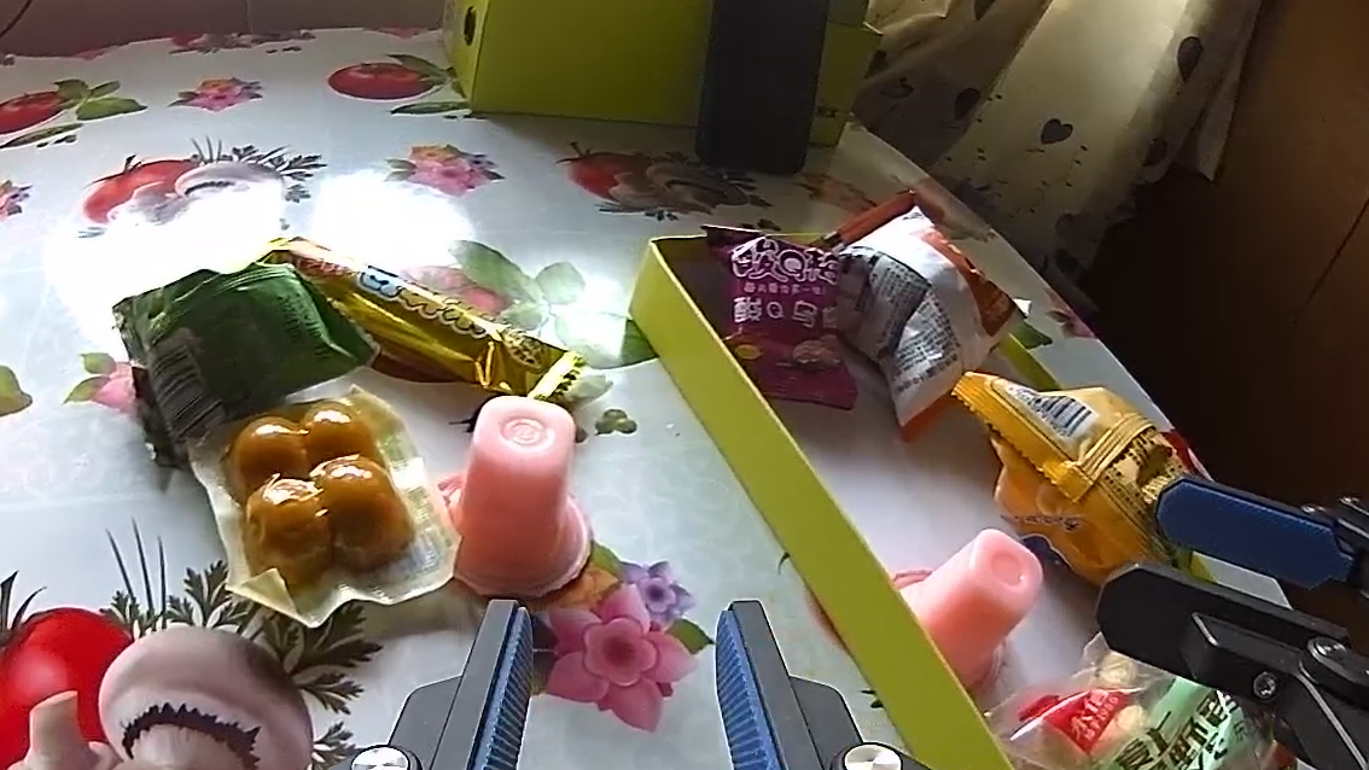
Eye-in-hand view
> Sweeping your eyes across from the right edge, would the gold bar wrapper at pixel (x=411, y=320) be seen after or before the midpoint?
after
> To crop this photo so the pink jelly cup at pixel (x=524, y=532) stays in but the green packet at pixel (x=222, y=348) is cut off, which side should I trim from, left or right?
left
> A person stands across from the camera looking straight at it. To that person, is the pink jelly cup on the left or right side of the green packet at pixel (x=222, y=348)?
left
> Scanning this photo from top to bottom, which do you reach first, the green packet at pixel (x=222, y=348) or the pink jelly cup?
the green packet
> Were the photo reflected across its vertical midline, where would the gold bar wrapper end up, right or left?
right
